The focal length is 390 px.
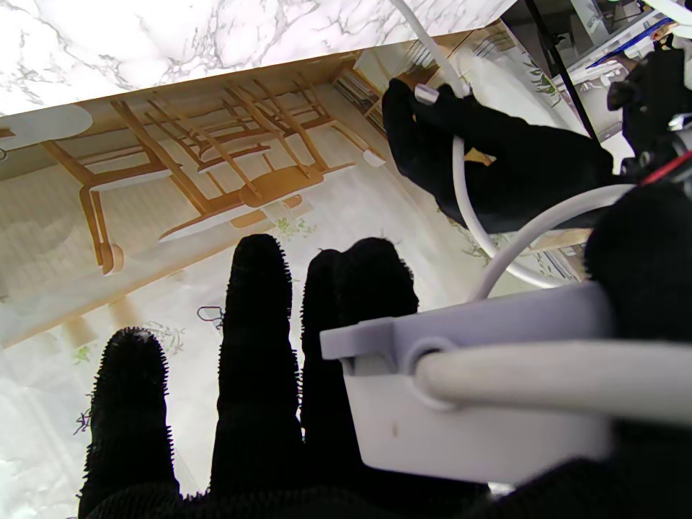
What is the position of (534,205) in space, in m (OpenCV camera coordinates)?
(0.113, -0.033, 0.237)

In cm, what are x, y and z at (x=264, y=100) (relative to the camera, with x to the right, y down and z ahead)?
(-18.0, -35.3, 87.7)

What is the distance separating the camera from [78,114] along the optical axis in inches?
27.35

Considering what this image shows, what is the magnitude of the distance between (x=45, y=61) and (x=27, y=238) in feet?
1.059

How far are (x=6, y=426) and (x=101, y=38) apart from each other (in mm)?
447

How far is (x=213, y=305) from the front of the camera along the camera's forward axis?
1.951ft

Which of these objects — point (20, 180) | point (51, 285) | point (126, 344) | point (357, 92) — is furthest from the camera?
point (357, 92)

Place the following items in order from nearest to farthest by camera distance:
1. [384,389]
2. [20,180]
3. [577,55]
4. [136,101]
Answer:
1. [384,389]
2. [20,180]
3. [136,101]
4. [577,55]

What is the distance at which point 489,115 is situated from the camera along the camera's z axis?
23.7 cm

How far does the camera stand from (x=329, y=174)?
2.656 ft

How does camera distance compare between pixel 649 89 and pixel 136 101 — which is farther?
pixel 136 101

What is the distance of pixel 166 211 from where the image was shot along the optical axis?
638 millimetres

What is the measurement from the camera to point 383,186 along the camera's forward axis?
2.791ft

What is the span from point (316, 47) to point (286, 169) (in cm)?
27.5

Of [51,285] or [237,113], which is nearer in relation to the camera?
[51,285]

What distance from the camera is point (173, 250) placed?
609 millimetres

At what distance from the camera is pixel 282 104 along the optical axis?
88.7 centimetres

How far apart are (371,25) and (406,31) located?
0.098m

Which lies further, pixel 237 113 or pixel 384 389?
pixel 237 113

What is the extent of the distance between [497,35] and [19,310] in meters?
1.352

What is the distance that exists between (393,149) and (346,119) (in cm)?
71.7

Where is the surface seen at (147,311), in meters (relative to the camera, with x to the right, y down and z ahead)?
(-0.283, 0.073, 0.559)

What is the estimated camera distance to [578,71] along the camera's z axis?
6.920 feet
